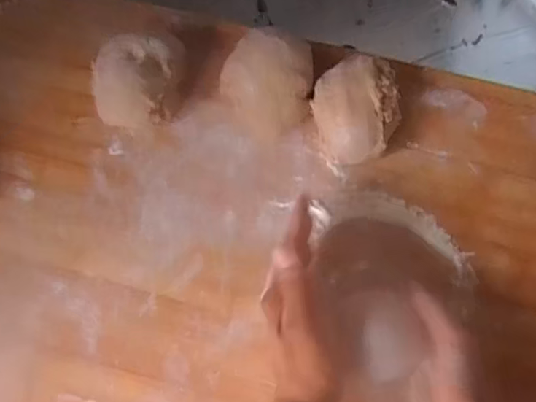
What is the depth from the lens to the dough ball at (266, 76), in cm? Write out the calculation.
Edge pixels: (266, 27), (266, 138)
Actual span across the view ≈ 9.4 cm
Span in the image = 138 − 27 = 111 px
Focal length ≈ 490 px
Distance = focal length × actual span ÷ span in the image = 490 × 9.4 ÷ 111 = 41.5 cm
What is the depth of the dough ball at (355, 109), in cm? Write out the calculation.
Edge pixels: (354, 53), (354, 165)
Actual span across the view ≈ 9.3 cm
Span in the image = 165 − 53 = 112 px
Distance = focal length × actual span ÷ span in the image = 490 × 9.3 ÷ 112 = 40.7 cm
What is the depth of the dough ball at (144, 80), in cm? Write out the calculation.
Edge pixels: (137, 33), (137, 128)
Actual span across the view ≈ 8.1 cm
Span in the image = 128 − 33 = 95 px
Distance = focal length × actual span ÷ span in the image = 490 × 8.1 ÷ 95 = 41.8 cm
